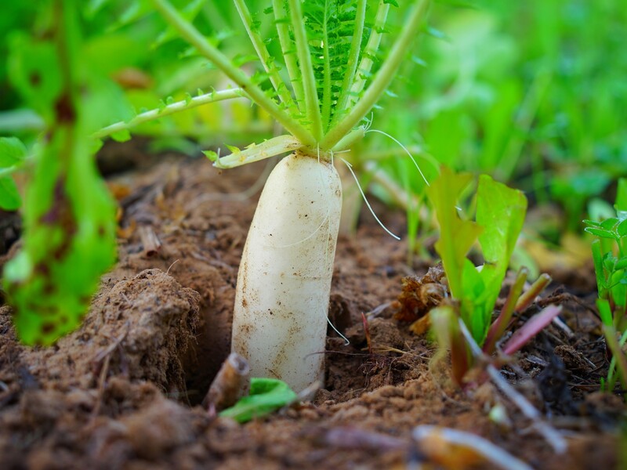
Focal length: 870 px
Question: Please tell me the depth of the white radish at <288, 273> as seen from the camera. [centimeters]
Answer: 59.2 cm

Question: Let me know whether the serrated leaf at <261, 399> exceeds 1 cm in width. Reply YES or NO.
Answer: YES

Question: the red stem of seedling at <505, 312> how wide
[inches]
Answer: 0.3 in

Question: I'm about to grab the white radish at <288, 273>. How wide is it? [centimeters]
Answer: 6.2 cm

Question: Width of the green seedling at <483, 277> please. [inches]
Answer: 2.5 in

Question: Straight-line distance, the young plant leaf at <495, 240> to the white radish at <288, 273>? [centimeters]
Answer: 14.0 cm

